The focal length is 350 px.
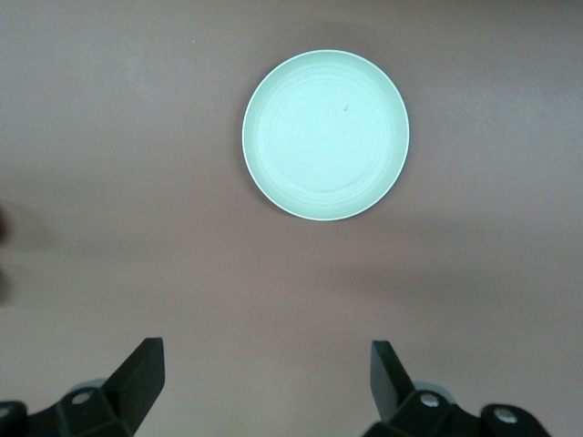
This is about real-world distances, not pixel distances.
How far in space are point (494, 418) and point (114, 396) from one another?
0.114 meters

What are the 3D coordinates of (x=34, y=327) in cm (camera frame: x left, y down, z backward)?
(42.7, 17.7, -57.4)

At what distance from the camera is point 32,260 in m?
0.547

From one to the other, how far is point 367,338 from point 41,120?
0.589 meters

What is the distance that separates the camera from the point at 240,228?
532mm

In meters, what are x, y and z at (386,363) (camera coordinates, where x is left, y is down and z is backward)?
(-0.033, 0.052, -0.126)

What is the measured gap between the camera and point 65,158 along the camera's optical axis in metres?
0.509

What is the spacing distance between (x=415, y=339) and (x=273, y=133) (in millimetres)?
397

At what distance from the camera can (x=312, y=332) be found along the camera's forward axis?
22.48 inches

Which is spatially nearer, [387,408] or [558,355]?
[387,408]

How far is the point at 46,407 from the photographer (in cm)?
60.8

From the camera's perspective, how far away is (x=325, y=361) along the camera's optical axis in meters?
0.583

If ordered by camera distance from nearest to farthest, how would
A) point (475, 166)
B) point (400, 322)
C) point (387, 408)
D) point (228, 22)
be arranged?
1. point (387, 408)
2. point (228, 22)
3. point (475, 166)
4. point (400, 322)

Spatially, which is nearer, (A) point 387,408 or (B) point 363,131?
(A) point 387,408

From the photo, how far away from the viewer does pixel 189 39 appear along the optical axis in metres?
0.471

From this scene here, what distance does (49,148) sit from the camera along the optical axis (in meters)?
0.506

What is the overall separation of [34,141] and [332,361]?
56.6 centimetres

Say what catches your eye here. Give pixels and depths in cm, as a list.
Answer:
- green plate (325,134): 49.2 cm
